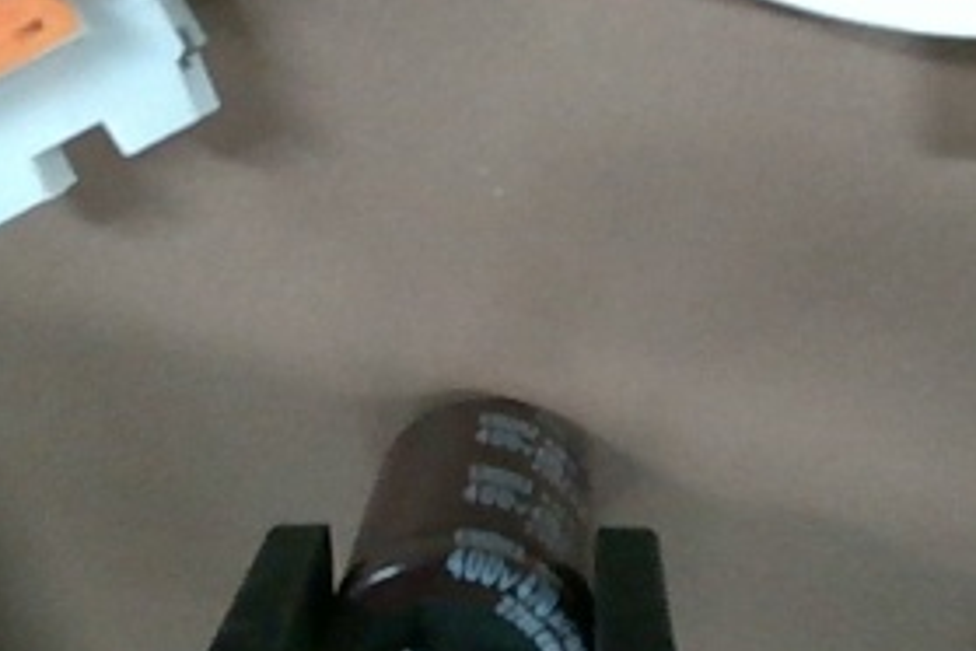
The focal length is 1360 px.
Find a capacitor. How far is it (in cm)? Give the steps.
Position in the image: (474, 593)
Endpoints: (337, 600), (592, 600)
Apparent span = 592 - 337 = 255 px
Actual span: about 2.8 cm
Depth = focal length * actual span / apparent span = 1360 * 2.8 / 255 = 14.9 cm
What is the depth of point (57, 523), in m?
0.191
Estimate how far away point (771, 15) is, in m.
0.175
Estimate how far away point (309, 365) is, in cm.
18.6
